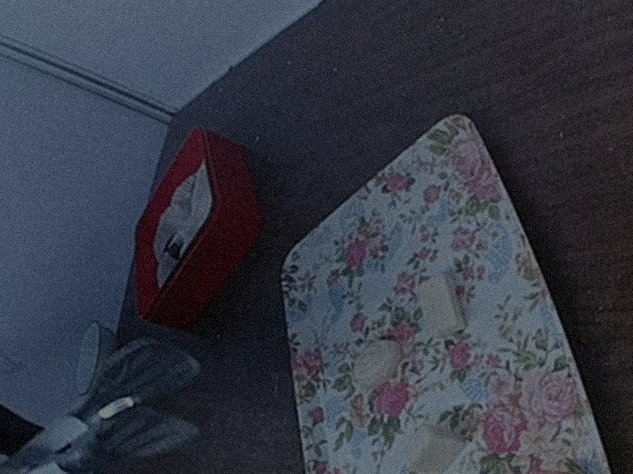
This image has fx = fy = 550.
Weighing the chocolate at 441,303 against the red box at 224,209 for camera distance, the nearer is the chocolate.
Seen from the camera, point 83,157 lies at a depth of 35.8 inches.
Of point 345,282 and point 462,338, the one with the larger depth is point 345,282.
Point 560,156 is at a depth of 12.2 inches.
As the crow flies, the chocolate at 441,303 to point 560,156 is 4.6 inches.
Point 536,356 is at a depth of 10.9 inches.
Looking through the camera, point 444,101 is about 16.1 inches away.
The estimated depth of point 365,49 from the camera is 20.7 inches.
